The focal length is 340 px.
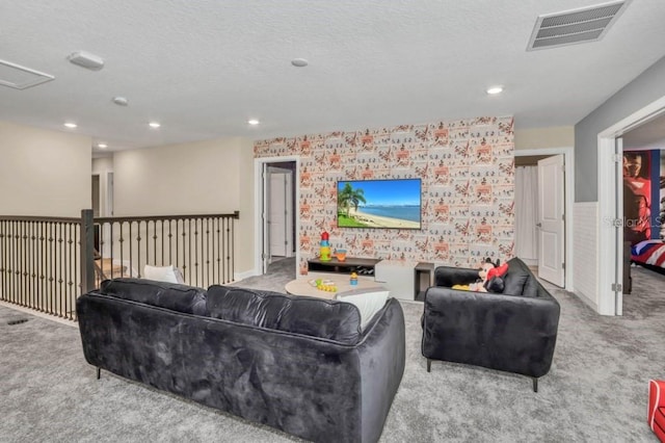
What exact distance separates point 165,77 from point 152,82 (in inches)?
8.9

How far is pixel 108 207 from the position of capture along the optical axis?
293 inches

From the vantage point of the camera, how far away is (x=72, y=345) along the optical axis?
2885 mm

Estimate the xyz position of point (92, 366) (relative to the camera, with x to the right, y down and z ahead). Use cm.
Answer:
(-178, 108, 252)

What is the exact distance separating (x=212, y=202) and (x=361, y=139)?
277 centimetres

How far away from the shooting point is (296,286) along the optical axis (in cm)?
361

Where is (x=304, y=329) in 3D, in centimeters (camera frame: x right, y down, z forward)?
(-13, 51, 161)

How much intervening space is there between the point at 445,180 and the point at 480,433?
3.40m

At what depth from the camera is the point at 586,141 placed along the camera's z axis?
4348mm

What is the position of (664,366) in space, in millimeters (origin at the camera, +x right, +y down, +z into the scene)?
(2521, 1101, 2572)

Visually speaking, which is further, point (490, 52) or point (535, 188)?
point (535, 188)

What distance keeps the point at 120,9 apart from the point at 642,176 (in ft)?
28.3

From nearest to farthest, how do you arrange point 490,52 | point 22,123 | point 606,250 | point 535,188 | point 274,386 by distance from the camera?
1. point 274,386
2. point 490,52
3. point 606,250
4. point 22,123
5. point 535,188

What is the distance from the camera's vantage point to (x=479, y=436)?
1788mm

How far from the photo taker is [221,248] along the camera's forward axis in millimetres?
5676

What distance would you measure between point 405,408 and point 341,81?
269 cm

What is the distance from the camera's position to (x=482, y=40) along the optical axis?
2375 mm

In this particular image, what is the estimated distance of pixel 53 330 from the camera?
3225 mm

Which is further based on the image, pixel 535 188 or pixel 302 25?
pixel 535 188

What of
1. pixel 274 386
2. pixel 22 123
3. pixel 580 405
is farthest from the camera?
pixel 22 123

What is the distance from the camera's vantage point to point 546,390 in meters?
2.24

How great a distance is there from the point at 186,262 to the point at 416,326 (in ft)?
14.0

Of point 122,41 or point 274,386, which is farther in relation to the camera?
point 122,41
